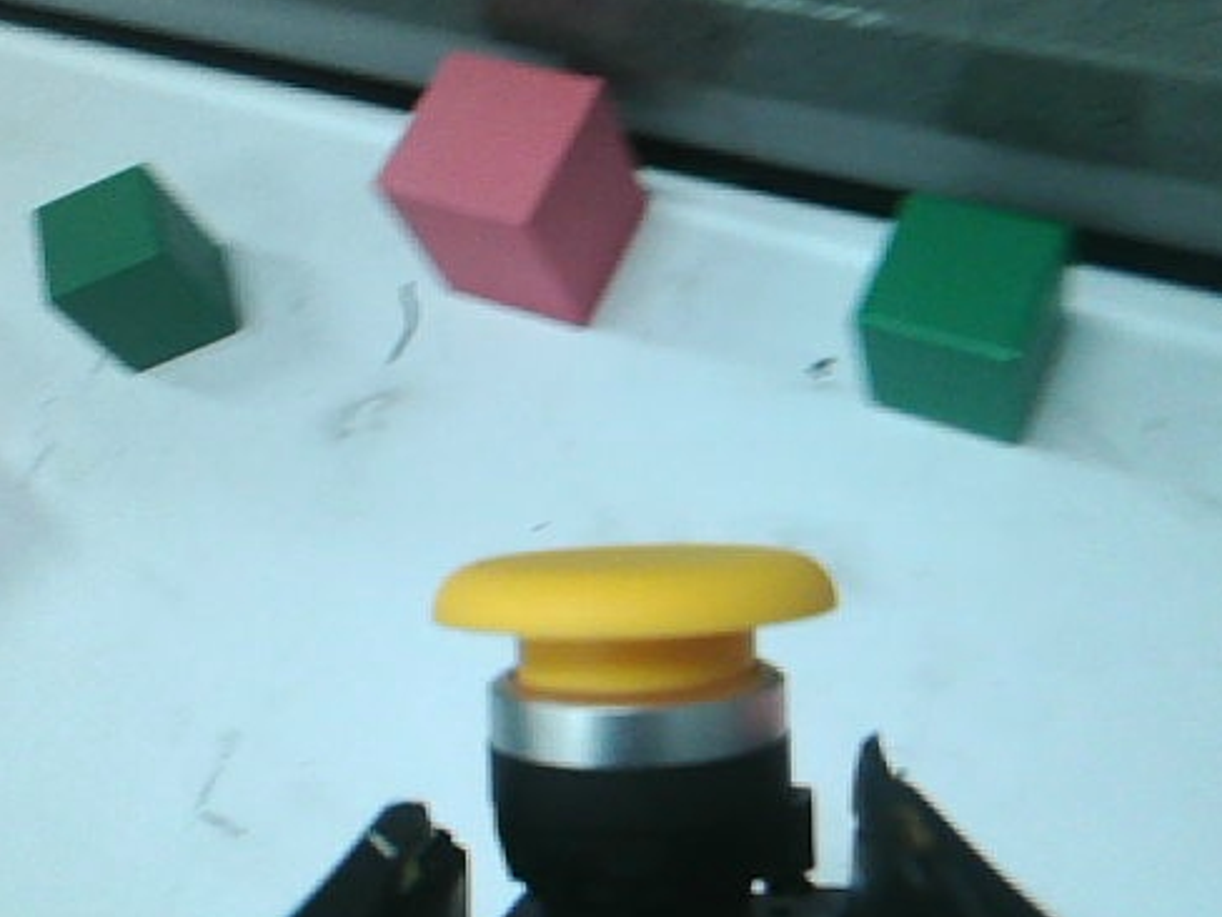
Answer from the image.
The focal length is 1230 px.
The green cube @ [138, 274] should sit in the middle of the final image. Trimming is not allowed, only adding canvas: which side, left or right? Left
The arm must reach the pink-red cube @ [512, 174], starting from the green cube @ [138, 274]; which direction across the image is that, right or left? Right
